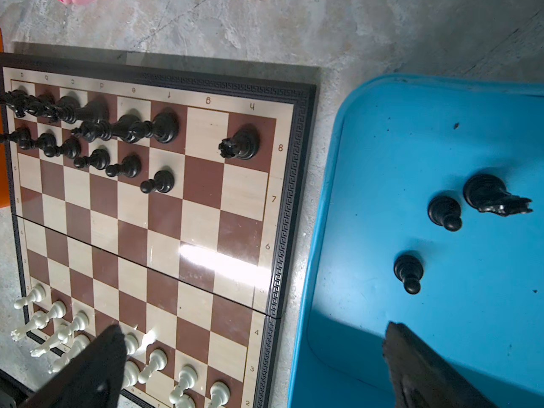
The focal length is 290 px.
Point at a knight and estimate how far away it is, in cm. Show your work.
Pixel: (491, 192)
Edges: (467, 180), (516, 213)
Span in the image = sqrt((516 - 467)^2 + (213 - 180)^2) = 59 px
Physical span: about 2.8 cm
Distance from the camera = focal length * physical span / span in the image = 290 * 2.8 / 59 = 13.8 cm
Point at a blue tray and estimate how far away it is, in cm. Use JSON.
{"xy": [539, 125], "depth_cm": 13.8}
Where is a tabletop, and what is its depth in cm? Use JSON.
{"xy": [407, 15], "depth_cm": 15.2}
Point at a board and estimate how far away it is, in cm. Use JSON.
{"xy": [144, 235], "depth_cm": 22.8}
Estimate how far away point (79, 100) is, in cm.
22.8
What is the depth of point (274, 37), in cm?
17.9
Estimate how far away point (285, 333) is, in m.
0.21
